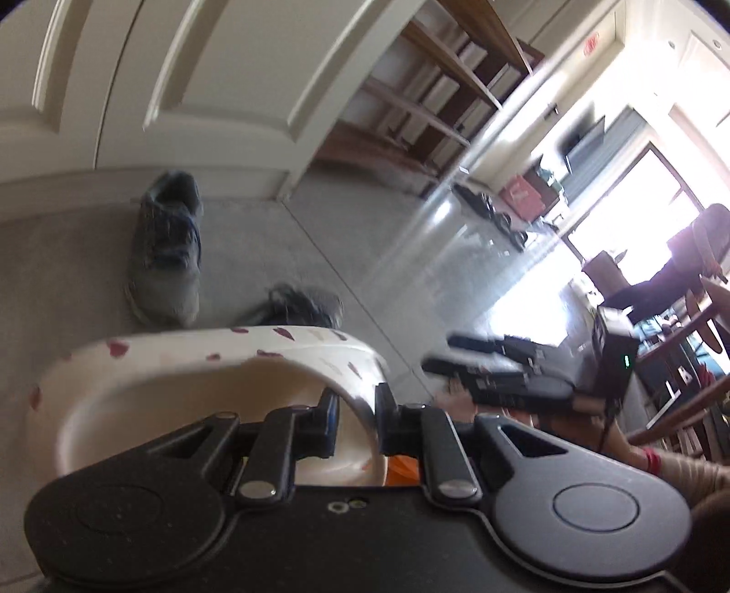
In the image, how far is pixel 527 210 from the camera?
2.578m

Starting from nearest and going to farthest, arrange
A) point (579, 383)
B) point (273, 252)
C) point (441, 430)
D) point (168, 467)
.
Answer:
1. point (168, 467)
2. point (441, 430)
3. point (579, 383)
4. point (273, 252)

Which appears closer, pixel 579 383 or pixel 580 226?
pixel 579 383

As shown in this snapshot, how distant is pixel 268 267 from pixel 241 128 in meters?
0.231

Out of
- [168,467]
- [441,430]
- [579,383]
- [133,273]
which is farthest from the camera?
[133,273]

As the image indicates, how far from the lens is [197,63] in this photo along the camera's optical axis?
30.5 centimetres

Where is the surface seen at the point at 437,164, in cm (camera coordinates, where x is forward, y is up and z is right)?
(118.6, 57.5, 29.6)

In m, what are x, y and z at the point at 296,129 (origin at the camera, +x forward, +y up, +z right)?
(0.519, 0.321, -0.108)

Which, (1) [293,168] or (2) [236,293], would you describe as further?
(1) [293,168]

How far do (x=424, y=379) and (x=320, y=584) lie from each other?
0.555 metres

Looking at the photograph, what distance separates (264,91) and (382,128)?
884mm

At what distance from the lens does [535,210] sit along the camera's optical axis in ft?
8.394

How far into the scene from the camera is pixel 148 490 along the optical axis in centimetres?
5.4

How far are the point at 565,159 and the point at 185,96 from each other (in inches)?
141.55

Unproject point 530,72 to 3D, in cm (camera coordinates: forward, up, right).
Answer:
(78.6, 78.5, 55.3)

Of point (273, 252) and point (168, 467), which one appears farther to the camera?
point (273, 252)

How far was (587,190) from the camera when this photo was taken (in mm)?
3131

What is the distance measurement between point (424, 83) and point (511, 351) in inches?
46.41

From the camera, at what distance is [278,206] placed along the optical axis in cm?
65.1

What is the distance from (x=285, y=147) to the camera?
1.769ft

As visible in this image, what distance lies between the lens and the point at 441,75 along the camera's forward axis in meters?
1.042

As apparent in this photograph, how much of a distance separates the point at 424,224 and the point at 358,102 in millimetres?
488

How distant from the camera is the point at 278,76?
400 mm
